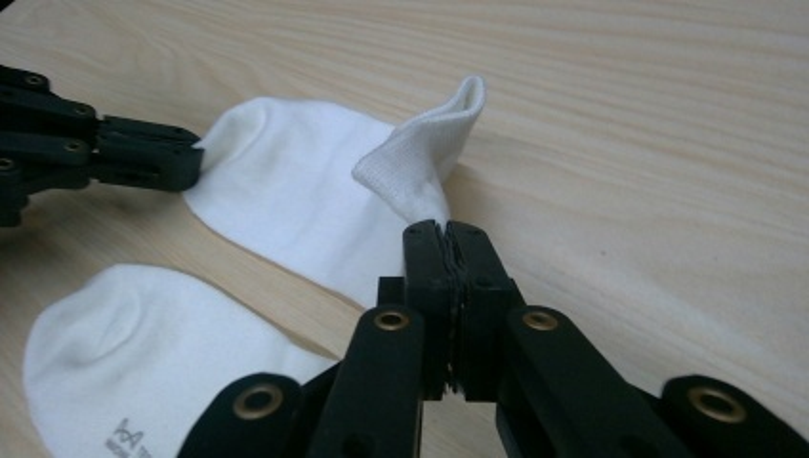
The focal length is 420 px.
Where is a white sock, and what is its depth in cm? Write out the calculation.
Location: (147, 340)
Endpoints: (34, 421), (239, 307)
Size in pixels = √((239 - 34)² + (421 - 307)²) = 235 px
True size ≈ 9.1 cm
Distance = focal length × true size / size in pixels = 420 × 9.1 / 235 = 16.3 cm
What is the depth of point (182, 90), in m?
0.240
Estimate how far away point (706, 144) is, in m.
0.157
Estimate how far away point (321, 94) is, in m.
0.214
